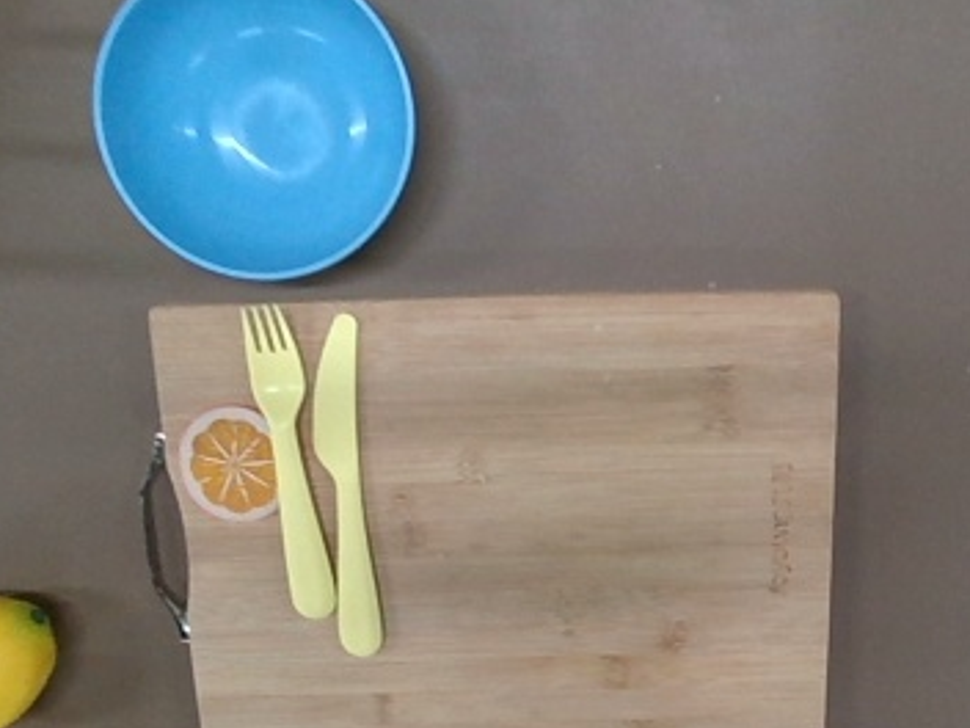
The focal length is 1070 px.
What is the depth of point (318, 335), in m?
0.51
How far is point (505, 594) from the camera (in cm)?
54.1
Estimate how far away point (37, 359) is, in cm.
51.8
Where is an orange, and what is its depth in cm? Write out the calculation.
Location: (230, 456)
Edges: (227, 406), (227, 519)
Size in pixels = 519 - 406 = 113 px
Real size ≈ 5.7 cm
Depth = focal length · real size / size in pixels = 1070 · 5.7 / 113 = 54.0 cm
